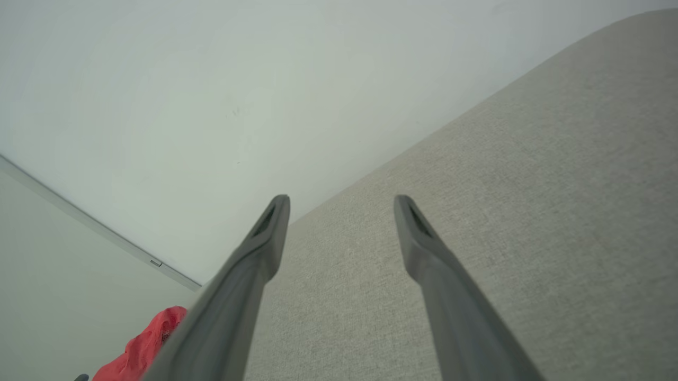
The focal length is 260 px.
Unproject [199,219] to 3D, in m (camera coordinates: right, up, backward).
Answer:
(-0.436, -0.100, -0.809)

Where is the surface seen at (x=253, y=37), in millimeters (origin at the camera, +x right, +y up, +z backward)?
(-176, 313, -530)

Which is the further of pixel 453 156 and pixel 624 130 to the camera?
pixel 453 156

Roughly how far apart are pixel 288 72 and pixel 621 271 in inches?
22.87

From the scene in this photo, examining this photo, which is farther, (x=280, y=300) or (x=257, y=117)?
(x=257, y=117)

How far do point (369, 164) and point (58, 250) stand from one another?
36.96 inches

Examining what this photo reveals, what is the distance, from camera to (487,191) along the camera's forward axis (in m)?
0.256

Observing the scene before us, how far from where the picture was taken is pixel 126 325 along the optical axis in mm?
757

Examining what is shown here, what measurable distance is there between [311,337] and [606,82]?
41.3cm

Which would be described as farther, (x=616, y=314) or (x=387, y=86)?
(x=387, y=86)

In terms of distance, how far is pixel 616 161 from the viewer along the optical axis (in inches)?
7.69

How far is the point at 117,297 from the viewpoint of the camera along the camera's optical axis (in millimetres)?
776

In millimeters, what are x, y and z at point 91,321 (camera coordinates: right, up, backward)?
(-704, -382, -697)

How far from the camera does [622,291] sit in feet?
0.470

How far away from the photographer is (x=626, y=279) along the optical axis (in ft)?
0.477

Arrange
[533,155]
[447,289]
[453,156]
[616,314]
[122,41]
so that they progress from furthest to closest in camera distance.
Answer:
[122,41] → [453,156] → [533,155] → [616,314] → [447,289]

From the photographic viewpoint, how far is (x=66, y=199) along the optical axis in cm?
81.0

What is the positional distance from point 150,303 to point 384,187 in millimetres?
910

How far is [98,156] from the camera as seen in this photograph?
71.5cm

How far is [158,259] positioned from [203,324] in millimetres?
1092

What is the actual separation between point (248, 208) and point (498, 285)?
2.274 feet

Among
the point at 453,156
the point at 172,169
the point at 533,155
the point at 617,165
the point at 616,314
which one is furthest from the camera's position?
the point at 172,169

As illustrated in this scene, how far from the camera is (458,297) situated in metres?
0.066
